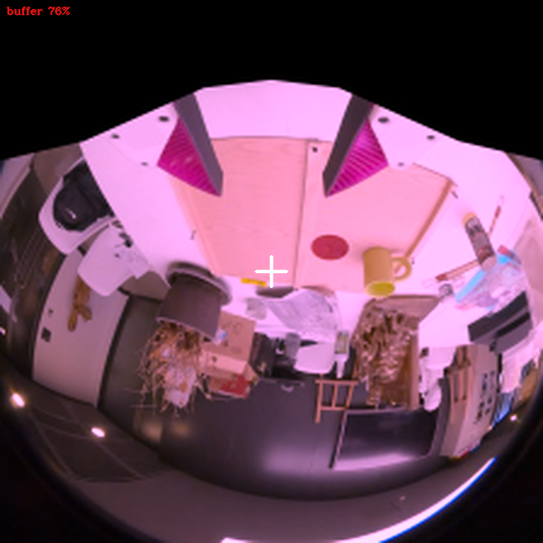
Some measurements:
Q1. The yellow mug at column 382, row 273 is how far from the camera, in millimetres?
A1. 416

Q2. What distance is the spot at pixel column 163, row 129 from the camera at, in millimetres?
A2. 67

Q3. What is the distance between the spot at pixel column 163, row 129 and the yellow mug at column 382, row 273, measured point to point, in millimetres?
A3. 457

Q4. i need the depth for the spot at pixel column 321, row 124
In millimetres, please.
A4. 260

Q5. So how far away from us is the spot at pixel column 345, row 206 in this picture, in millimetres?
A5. 386

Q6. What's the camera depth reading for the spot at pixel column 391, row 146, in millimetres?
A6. 74

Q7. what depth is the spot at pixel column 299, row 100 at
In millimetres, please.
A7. 230

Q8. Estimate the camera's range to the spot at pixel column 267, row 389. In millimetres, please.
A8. 2338

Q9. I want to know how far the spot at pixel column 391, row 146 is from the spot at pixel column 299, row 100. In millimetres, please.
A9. 249

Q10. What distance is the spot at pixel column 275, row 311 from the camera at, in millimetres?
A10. 851

